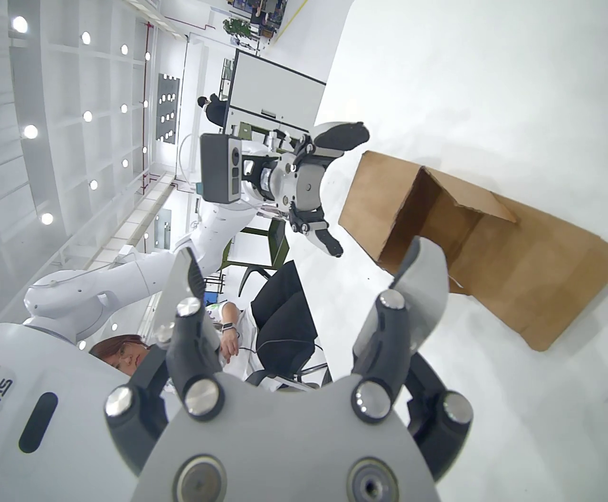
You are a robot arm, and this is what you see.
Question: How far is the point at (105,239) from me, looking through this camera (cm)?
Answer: 532 cm from the camera.

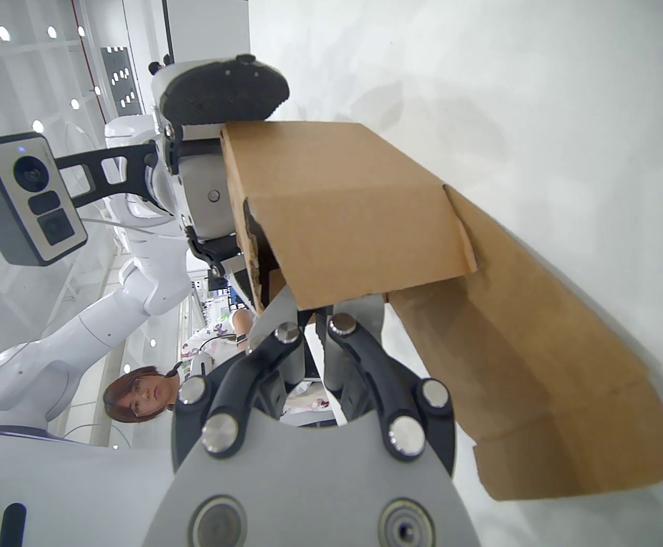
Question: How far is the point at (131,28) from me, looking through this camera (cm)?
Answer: 408 cm from the camera.

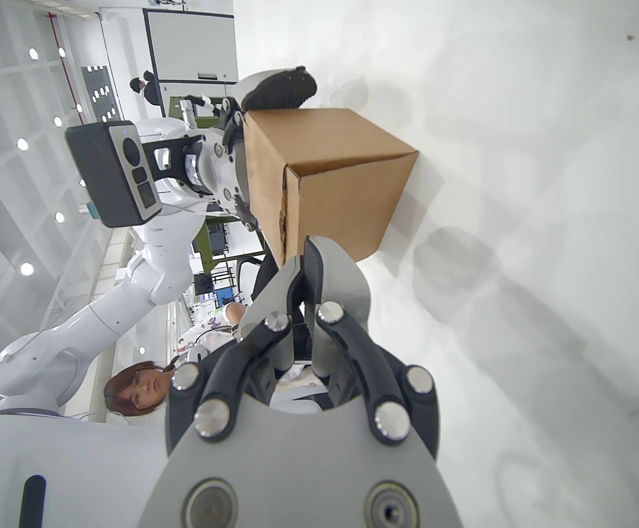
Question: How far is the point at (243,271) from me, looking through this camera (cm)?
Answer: 107 cm from the camera.

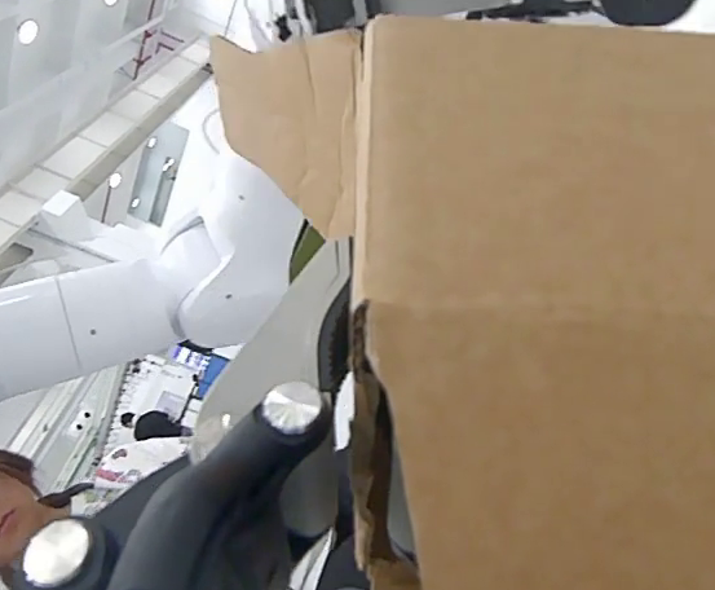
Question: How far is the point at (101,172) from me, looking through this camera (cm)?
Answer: 621 cm from the camera.

